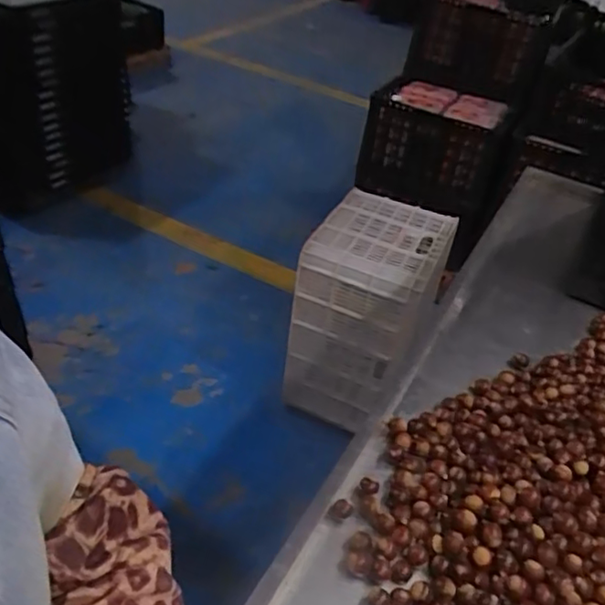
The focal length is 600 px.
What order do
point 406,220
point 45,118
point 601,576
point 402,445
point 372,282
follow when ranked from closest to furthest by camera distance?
point 601,576 < point 402,445 < point 372,282 < point 406,220 < point 45,118

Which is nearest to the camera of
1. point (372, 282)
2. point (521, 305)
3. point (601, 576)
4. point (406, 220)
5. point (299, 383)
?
point (601, 576)

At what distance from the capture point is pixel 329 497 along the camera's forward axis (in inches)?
25.20

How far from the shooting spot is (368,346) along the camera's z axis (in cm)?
147.8

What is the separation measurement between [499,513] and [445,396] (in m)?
0.175

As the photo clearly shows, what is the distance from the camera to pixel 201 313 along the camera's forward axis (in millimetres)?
1933

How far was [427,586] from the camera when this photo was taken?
58.6 cm

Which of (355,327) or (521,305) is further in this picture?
(355,327)

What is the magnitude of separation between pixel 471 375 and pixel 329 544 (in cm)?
31.7

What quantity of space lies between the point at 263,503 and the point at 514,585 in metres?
1.026

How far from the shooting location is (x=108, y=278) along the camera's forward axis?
196.2 centimetres

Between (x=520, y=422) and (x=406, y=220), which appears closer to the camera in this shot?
(x=520, y=422)

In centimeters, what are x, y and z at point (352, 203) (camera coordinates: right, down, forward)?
(12.8, -25.5, 155.2)

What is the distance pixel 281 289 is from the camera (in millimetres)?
2046

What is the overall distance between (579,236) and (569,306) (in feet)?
0.552

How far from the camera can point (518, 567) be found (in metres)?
0.595

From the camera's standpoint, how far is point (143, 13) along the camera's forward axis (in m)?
2.548

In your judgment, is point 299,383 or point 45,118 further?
point 45,118

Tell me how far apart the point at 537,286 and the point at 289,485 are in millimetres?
847

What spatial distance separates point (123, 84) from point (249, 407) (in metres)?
1.246

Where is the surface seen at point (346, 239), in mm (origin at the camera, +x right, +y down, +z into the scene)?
(112, -158, 1528)

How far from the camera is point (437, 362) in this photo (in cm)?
84.1

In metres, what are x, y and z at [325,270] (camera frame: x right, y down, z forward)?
(0.055, -0.074, 1.419)
